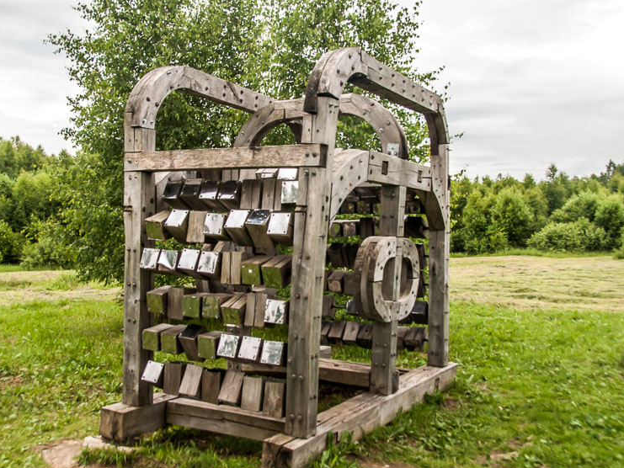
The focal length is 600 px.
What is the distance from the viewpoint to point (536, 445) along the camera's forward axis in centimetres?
494

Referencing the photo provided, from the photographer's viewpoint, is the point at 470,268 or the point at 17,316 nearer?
the point at 17,316

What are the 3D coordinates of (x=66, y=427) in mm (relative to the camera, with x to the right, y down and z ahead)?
(-2181, 1714, 5209)

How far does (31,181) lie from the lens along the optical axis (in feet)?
127

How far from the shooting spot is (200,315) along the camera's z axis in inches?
175

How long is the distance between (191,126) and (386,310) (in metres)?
5.19

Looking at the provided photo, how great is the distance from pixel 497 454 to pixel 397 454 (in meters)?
0.85

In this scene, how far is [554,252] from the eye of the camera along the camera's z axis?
30535 mm

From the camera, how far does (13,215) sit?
38118 millimetres

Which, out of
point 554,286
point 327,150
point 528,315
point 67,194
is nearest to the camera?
point 327,150

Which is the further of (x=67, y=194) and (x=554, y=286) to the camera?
(x=554, y=286)

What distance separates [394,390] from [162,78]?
3.39 m

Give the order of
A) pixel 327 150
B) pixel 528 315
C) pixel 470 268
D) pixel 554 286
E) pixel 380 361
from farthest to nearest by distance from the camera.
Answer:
pixel 470 268 > pixel 554 286 > pixel 528 315 > pixel 380 361 > pixel 327 150

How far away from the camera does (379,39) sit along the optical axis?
1160 centimetres

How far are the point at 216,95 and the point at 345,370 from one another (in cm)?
293

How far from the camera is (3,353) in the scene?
7.38m

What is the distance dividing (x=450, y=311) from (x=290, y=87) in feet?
18.4

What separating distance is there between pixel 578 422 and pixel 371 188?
297 cm

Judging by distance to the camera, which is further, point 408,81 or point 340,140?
point 340,140

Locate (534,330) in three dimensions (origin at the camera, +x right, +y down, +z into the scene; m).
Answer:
(3.64, 1.58, 9.84)

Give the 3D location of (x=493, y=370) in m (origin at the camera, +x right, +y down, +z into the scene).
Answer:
(2.24, 1.69, 7.37)

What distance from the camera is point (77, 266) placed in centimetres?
968

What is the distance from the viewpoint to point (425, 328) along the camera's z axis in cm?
648
